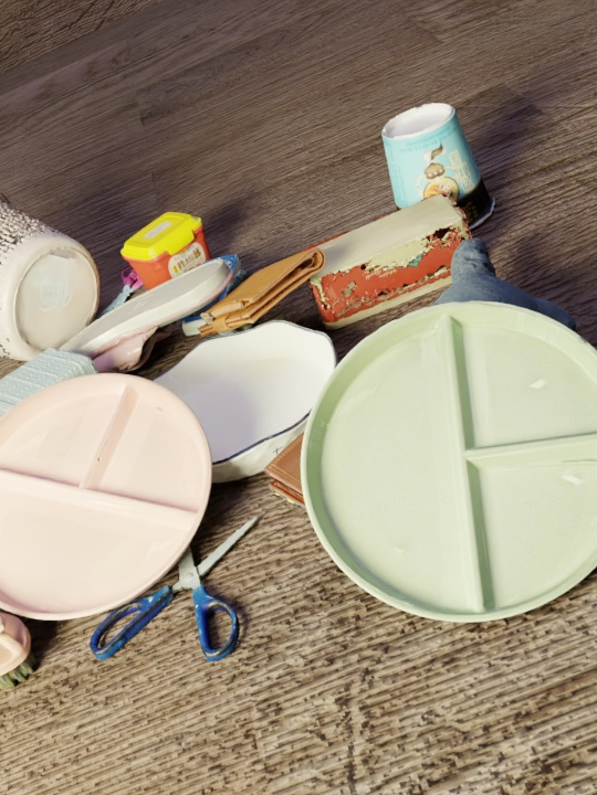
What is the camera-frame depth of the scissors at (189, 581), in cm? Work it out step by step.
Edges: (92, 653), (259, 519)
Real size across the line of sight ≈ 16.6 cm
Size in pixels = √((259 - 92)² + (653 - 519)²) = 214 px
Focal length ≈ 1010 px
Depth = focal length × real size / size in pixels = 1010 × 16.6 / 214 = 78.3 cm
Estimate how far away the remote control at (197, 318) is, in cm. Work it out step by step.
Edges: (238, 255), (181, 327)
Real size across the line of sight ≈ 10.5 cm
Size in pixels = √((238 - 181)² + (327 - 255)²) = 92 px
Depth = focal length × real size / size in pixels = 1010 × 10.5 / 92 = 115.3 cm
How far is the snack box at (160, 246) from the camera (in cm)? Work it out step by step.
Edges: (123, 258), (201, 219)
Real size across the line of sight ≈ 10.6 cm
Size in pixels = √((201 - 123)² + (258 - 219)²) = 87 px
Depth = focal length × real size / size in pixels = 1010 × 10.6 / 87 = 123.1 cm
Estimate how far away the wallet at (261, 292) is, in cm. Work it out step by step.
Edges: (205, 336), (318, 248)
Real size across the line of sight ≈ 14.3 cm
Size in pixels = √((318 - 205)² + (336 - 248)²) = 143 px
Depth = focal length × real size / size in pixels = 1010 × 14.3 / 143 = 101.0 cm
